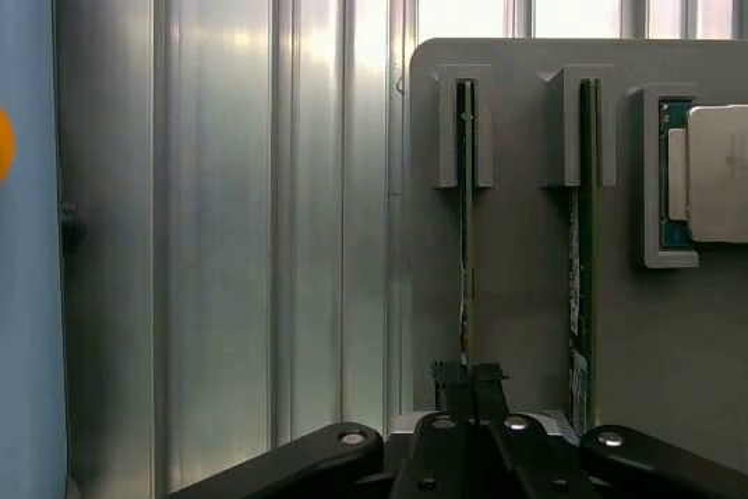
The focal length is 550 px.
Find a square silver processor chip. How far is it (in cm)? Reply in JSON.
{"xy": [745, 148], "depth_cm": 17.0}
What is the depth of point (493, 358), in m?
0.18
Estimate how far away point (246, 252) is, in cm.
18.7
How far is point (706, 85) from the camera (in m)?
0.18
